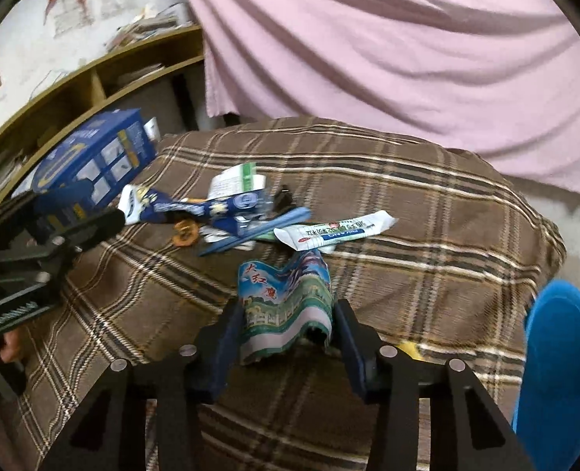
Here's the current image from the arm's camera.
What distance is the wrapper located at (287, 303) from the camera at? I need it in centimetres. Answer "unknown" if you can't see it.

About 11.5 centimeters.

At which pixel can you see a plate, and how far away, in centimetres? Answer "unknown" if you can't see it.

unknown

